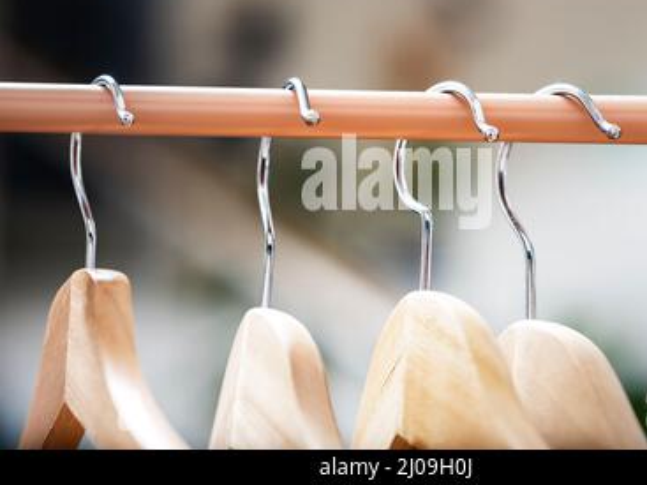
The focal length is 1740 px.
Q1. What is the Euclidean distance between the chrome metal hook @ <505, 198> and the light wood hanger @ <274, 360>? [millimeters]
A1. 123

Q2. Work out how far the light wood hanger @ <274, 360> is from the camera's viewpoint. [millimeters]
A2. 662

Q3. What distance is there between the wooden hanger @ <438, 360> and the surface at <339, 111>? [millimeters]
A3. 113

